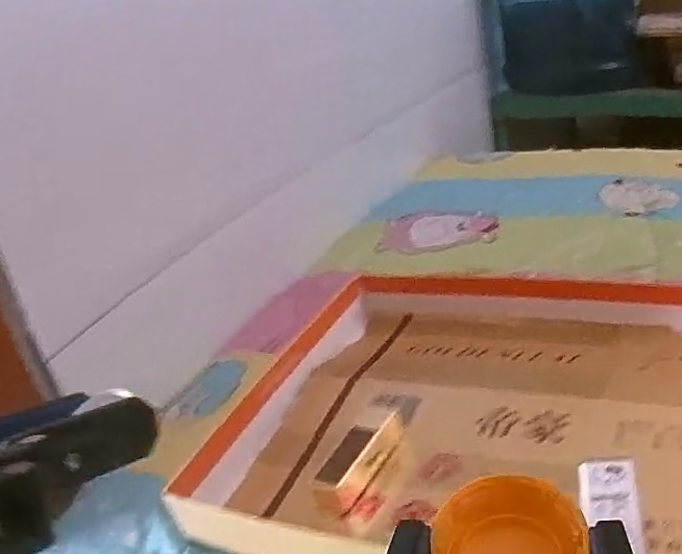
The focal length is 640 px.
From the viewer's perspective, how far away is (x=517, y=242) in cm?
54.4

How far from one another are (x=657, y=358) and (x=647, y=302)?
0.138ft

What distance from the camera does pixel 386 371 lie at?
0.395m

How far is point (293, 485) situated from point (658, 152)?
63.0cm

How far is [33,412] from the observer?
8.01 inches

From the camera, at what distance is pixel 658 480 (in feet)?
0.848

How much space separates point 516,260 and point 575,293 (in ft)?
0.394

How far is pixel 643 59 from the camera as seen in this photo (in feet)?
3.449

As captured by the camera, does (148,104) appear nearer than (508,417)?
No

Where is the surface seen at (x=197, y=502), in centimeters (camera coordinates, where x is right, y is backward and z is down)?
(-7.1, -28.6, 10.1)

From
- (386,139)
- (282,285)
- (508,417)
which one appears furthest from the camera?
(386,139)

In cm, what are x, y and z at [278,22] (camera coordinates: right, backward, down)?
(-6.9, -57.1, -23.7)

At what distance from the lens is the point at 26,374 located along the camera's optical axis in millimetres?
357

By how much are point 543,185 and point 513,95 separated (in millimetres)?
528

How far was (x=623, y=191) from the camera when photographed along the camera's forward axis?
2.002ft

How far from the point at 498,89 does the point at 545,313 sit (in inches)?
34.26

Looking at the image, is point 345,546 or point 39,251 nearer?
point 345,546

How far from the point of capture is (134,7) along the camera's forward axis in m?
0.418

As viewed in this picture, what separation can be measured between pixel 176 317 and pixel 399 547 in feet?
1.275

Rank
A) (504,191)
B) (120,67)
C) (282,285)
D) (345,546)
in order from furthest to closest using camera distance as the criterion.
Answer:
1. (504,191)
2. (282,285)
3. (120,67)
4. (345,546)

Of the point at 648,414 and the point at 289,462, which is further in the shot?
the point at 289,462

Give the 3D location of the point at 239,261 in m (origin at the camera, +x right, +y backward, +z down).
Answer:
(-0.085, -0.535, -0.014)

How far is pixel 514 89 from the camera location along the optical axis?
116.2 cm
